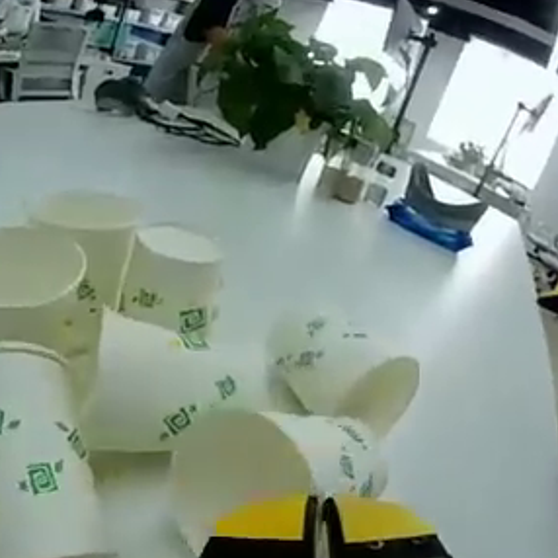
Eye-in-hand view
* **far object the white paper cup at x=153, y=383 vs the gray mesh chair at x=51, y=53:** the gray mesh chair
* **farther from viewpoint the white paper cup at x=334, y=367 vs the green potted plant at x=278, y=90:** the green potted plant
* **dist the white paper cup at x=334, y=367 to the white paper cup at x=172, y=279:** 100 millimetres
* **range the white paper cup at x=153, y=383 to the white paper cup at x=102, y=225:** 97 millimetres
